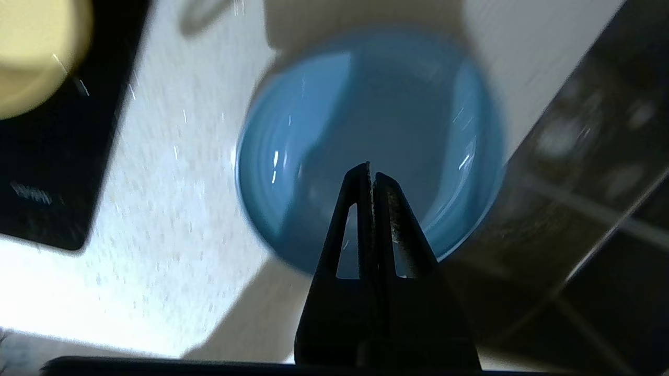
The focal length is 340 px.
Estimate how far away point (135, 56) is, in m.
0.20
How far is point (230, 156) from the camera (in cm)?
23.9
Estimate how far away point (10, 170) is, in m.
0.21
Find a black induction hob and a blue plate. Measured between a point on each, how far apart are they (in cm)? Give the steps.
Black induction hob: pixel (56, 139), depth ≈ 21.0 cm
Blue plate: pixel (382, 101), depth ≈ 24.2 cm
Difference across the image ≈ 21.0 cm
Depth difference = 24.2 - 21.0 = 3.2 cm
Total distance = √(difference across the image² + depth difference²) = √(21.0² + 3.2²) = 21.2 cm
